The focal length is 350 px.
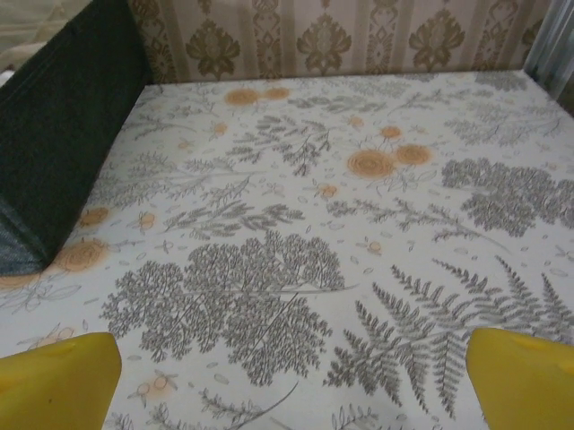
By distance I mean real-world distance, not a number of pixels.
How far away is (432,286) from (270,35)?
36.0 cm

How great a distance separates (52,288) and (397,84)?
1.292 ft

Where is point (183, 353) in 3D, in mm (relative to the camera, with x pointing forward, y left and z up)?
(200, 61, -80)

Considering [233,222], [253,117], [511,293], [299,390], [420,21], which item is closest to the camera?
[299,390]

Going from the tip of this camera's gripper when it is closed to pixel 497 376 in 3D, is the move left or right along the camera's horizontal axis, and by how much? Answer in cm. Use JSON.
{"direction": "right", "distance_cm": 4.8}

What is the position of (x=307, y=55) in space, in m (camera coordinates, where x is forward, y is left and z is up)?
(0.452, -0.023, 0.206)

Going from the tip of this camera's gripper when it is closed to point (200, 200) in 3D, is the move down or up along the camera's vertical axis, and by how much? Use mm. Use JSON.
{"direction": "up", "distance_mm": 48}

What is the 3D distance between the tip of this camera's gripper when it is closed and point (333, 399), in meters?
0.11

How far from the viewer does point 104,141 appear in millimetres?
328

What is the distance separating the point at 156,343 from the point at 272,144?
0.669 ft

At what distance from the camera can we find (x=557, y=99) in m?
0.44

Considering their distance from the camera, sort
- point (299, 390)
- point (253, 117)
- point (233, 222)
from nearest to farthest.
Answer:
point (299, 390)
point (233, 222)
point (253, 117)

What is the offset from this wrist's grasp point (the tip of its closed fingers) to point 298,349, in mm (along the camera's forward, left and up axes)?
(106, -4, -42)

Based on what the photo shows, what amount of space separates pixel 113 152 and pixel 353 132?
0.24m

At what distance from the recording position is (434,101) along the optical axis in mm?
380

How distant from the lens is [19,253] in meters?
0.23

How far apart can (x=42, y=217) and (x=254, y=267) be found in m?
0.15

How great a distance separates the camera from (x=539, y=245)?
0.797ft

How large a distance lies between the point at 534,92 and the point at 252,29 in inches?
13.18

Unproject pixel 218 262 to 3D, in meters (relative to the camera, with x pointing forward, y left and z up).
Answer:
(0.243, 0.049, -0.033)

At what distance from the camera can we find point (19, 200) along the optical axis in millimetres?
215

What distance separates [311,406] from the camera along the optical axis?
17.9 centimetres

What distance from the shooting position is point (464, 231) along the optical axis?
0.25 m

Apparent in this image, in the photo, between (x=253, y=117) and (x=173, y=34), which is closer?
(x=253, y=117)

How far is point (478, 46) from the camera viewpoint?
44.3 cm

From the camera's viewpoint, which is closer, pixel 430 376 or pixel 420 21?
pixel 430 376
